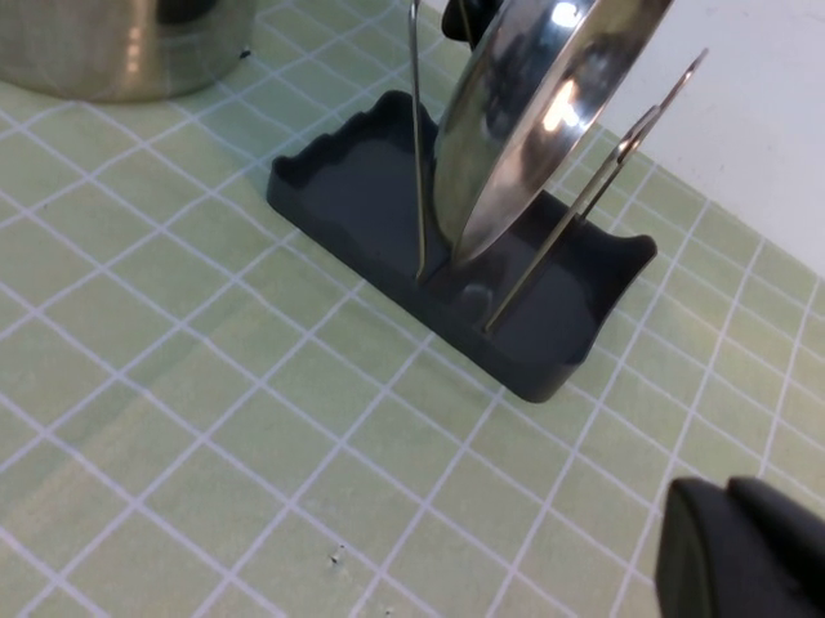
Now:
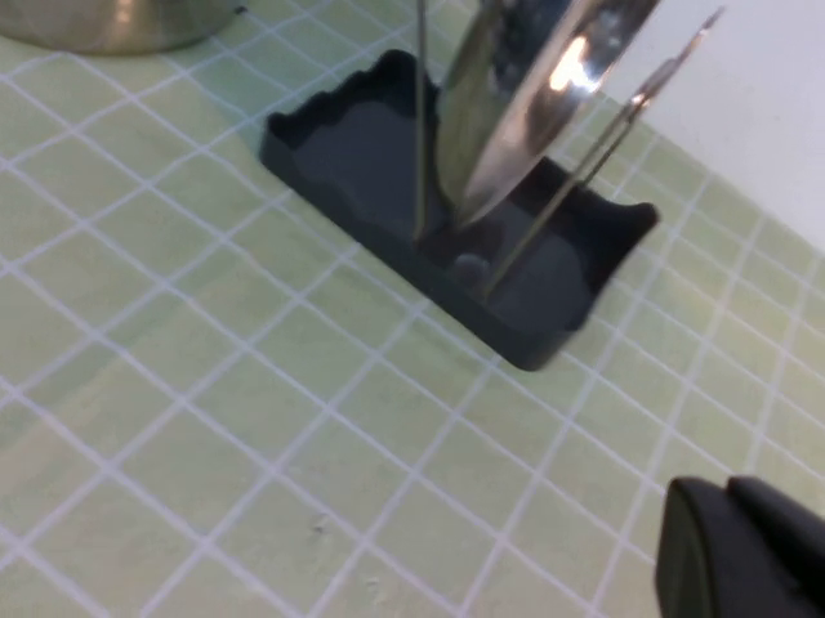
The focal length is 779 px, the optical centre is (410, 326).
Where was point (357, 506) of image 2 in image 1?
[371, 539]
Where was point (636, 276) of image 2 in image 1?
[636, 305]
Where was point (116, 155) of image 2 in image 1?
[131, 200]
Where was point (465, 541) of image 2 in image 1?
[477, 572]
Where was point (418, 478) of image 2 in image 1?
[429, 510]
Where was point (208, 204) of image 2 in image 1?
[220, 245]
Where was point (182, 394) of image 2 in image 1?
[201, 431]
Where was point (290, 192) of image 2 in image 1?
[297, 231]
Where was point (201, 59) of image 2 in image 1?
[210, 105]
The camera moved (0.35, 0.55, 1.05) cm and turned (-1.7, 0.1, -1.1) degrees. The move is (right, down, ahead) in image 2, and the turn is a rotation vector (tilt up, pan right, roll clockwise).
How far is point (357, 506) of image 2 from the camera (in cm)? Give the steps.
Same point in image 1: (371, 539)
Lens distortion: small
Without the rotation = (371, 539) rotated by (1.7, -0.1, 1.1) degrees = (366, 514)
Parallax in x = 366 - 357 = 9 px, too small to triangulate
Depth ~ 33.2 cm
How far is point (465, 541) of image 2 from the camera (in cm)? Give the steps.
Same point in image 1: (477, 572)
Lens distortion: small
Without the rotation = (477, 572) rotated by (1.7, -0.1, 1.1) degrees = (471, 548)
Parallax in y = 548 - 541 = 7 px, too small to triangulate
Depth ~ 34.2 cm
